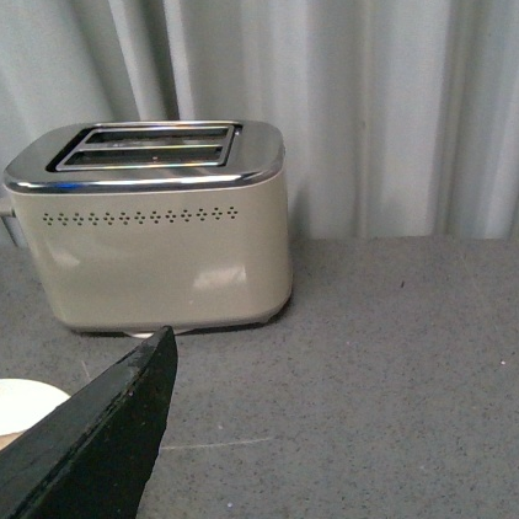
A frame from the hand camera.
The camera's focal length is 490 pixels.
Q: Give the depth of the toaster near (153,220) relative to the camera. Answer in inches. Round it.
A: approx. 17 inches
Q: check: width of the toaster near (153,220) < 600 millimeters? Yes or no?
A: yes
